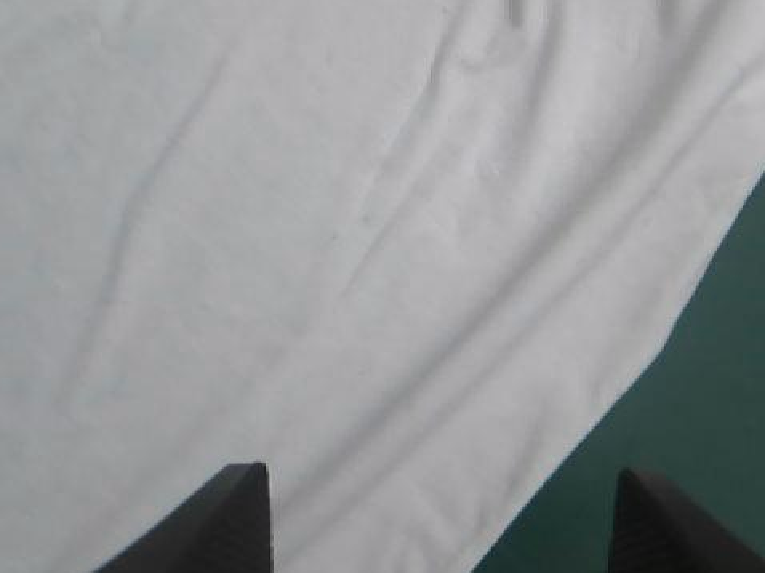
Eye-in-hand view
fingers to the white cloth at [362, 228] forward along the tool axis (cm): 19.8
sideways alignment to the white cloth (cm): 3.0 to the left
